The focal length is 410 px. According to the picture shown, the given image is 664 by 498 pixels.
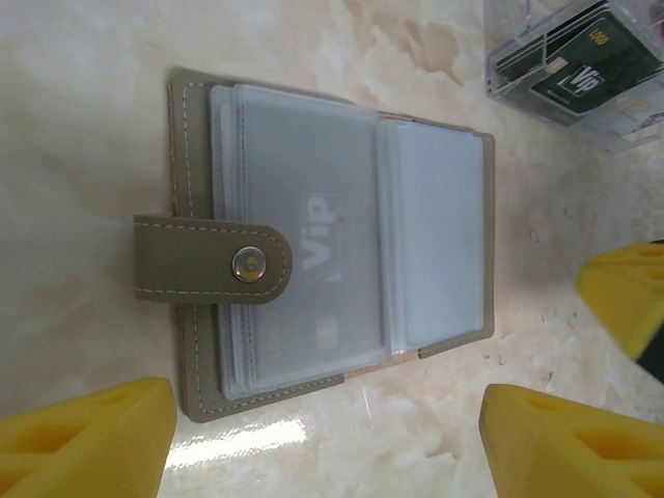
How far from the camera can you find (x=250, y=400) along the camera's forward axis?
5.04 inches

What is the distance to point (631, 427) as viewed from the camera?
0.07m

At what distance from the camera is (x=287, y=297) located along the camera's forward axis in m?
0.13

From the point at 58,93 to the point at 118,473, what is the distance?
0.297ft

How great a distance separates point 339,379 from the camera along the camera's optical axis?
0.15m

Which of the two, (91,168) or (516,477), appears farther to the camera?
(91,168)

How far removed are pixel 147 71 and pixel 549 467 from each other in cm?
13.3

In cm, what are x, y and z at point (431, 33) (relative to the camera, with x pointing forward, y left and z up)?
(19.3, -5.1, 10.4)

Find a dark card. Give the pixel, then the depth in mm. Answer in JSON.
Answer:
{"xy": [576, 78], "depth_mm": 225}

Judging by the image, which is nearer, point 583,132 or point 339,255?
point 339,255

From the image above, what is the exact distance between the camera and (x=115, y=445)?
0.228 feet

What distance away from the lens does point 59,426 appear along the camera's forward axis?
72 mm

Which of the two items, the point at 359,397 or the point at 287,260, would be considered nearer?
the point at 287,260

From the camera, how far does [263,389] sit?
0.13 metres

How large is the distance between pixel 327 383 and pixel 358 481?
0.157 ft

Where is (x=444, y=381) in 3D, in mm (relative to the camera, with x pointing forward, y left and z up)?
(194, -57, -61)

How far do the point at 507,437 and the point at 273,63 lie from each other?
13.0cm

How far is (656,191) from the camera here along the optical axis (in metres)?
0.41
